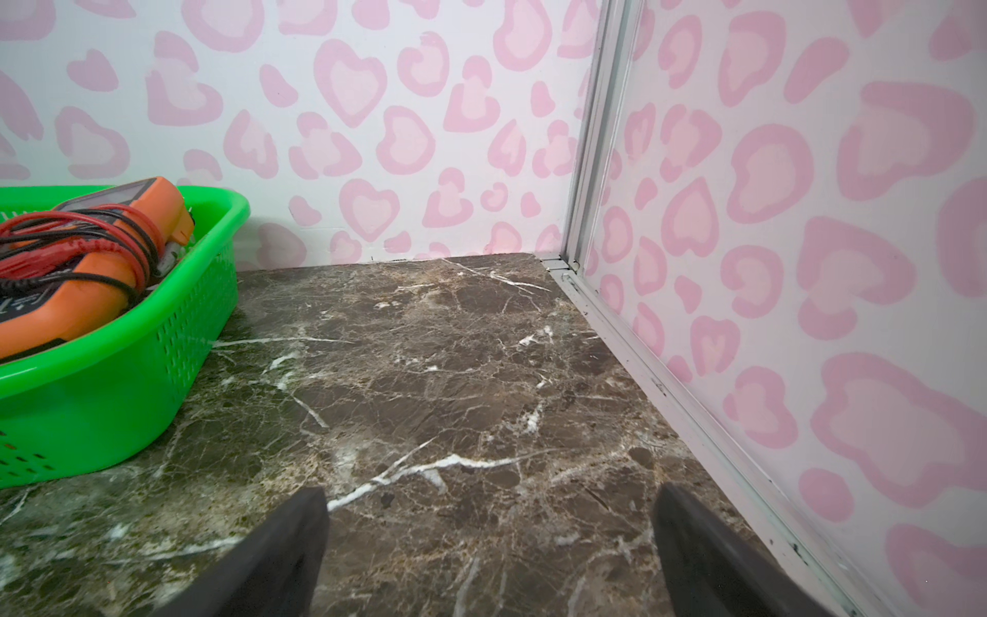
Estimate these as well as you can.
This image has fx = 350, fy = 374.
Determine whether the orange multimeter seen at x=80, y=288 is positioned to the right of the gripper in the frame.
no
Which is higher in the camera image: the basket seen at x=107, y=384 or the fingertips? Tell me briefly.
In the camera image, the basket seen at x=107, y=384 appears higher than the fingertips.
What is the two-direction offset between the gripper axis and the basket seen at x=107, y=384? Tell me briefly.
You'd move 203 millimetres to the left and 27 millimetres down.
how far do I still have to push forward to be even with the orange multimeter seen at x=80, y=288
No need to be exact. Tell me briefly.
100 millimetres from the fingertips.
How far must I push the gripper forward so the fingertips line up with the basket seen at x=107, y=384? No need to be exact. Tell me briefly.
82 millimetres more.
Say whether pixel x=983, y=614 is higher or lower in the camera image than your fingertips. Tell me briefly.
In the camera image, pixel x=983, y=614 appears lower than the fingertips.
